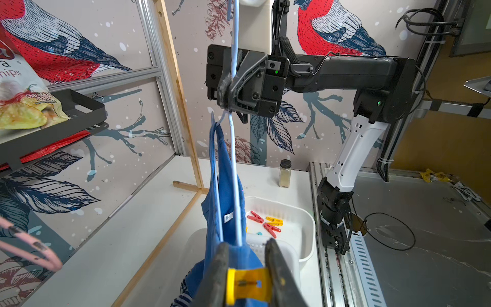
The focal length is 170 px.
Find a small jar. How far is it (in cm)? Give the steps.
Location: (285, 164)
Endpoints: (284, 187), (286, 159)
Size in pixels = sqrt((286 - 284)^2 + (187 - 159)^2) = 28 px
Physical size: about 11.1 cm
Distance from the camera = focal length * physical size / size in pixels = 170 * 11.1 / 28 = 67.4 cm
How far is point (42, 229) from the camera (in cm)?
48.9
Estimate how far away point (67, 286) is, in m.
0.45
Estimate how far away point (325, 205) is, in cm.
54.3
